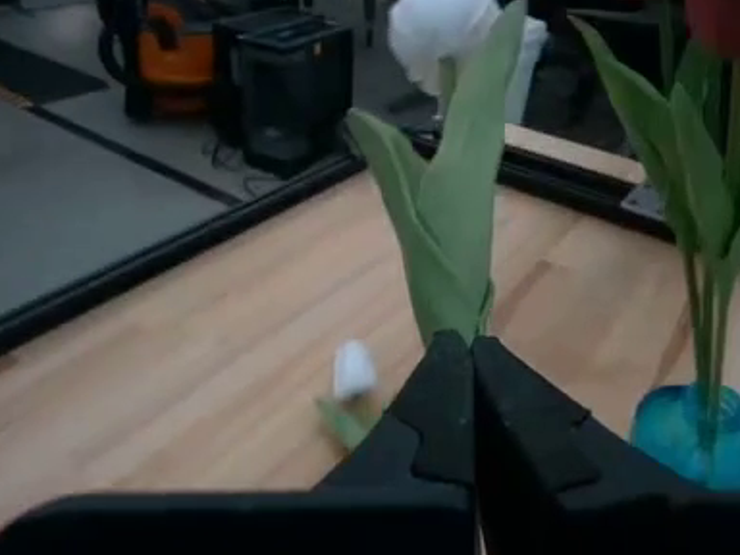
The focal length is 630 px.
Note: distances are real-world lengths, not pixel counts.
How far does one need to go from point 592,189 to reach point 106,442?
1.775ft

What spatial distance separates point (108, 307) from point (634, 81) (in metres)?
0.44

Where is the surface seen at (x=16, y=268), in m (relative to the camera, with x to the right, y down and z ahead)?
(-1.057, -0.027, 1.948)

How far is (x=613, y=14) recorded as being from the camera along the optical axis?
15.05 inches

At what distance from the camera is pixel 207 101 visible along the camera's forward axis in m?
2.79

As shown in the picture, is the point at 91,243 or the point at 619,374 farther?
the point at 91,243

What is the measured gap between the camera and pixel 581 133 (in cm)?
253.2

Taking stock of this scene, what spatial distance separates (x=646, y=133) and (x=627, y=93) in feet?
0.06

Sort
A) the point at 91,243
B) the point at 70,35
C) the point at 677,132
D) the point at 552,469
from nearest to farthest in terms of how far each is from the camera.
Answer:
the point at 552,469 → the point at 677,132 → the point at 91,243 → the point at 70,35

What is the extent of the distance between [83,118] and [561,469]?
10.586 ft

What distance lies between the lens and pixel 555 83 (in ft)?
9.90

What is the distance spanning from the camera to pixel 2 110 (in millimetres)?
2962

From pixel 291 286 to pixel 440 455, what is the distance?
49.2 cm

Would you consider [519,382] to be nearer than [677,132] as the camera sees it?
Yes

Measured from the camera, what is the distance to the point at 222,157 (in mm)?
2645

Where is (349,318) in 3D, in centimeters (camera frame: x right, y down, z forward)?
(-1.5, 3.4, 51.4)

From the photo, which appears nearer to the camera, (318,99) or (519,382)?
(519,382)

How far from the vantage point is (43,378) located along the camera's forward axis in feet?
1.49

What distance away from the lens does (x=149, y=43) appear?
274.5 centimetres

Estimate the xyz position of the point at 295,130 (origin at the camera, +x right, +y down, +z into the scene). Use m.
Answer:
(-0.290, -0.589, 2.506)

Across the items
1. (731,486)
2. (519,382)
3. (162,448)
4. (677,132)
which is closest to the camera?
(519,382)

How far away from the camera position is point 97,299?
52.1 centimetres

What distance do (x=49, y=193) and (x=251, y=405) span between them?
2.21 m
